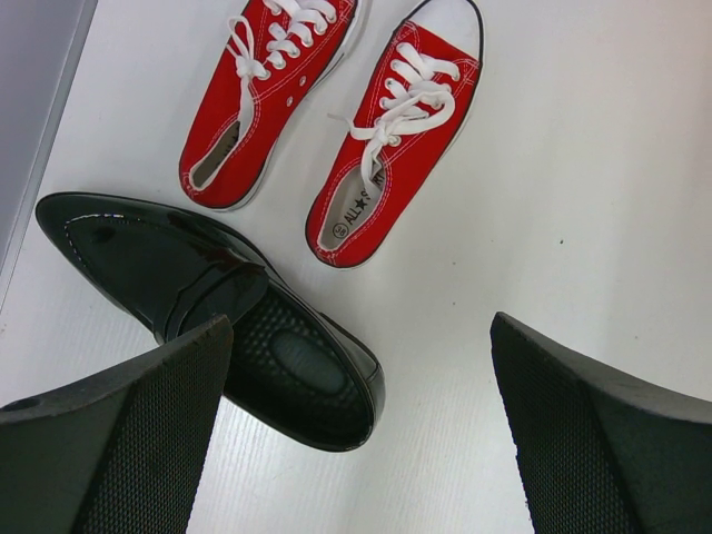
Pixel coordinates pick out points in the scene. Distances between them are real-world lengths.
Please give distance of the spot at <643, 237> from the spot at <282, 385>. approx. 13.6 in
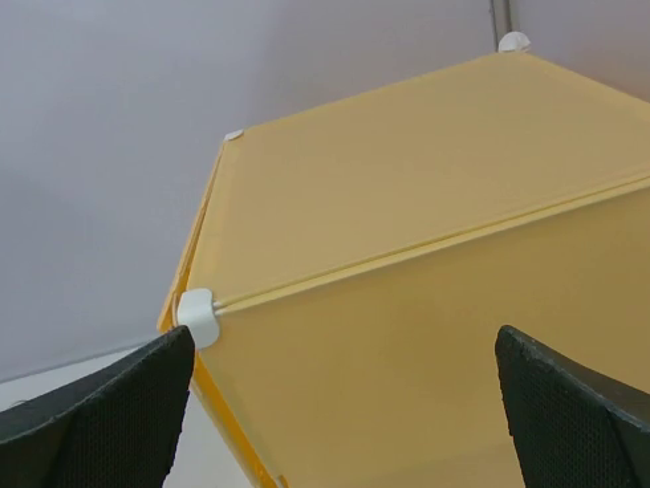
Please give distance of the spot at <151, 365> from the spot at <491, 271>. approx. 9.3 in
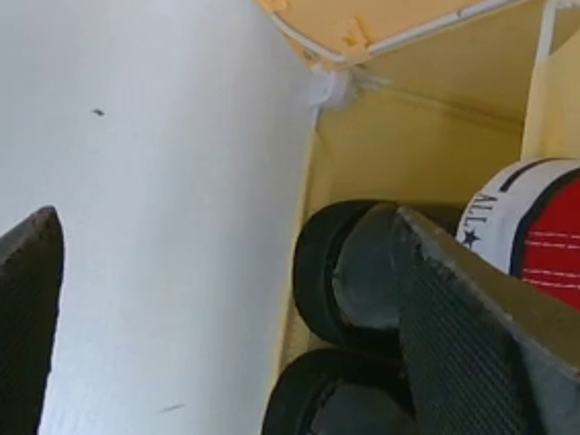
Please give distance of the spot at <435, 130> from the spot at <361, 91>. approx. 1.9 in
